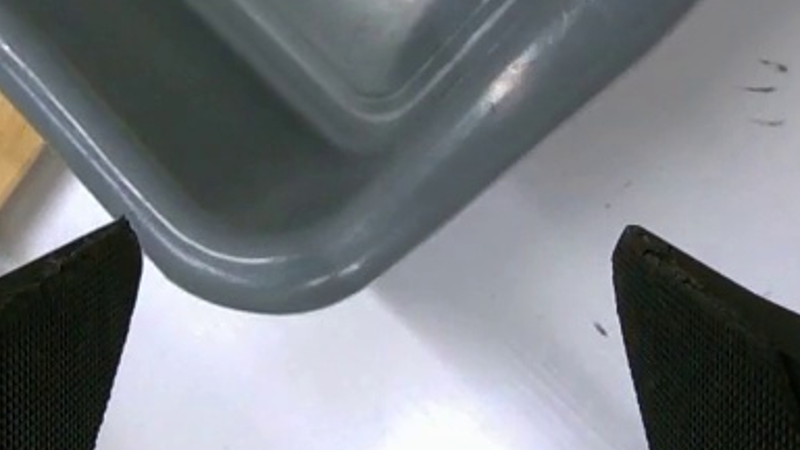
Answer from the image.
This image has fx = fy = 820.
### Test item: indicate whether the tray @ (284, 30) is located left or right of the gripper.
left

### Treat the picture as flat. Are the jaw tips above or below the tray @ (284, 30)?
below

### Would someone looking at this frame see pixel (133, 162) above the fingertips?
yes

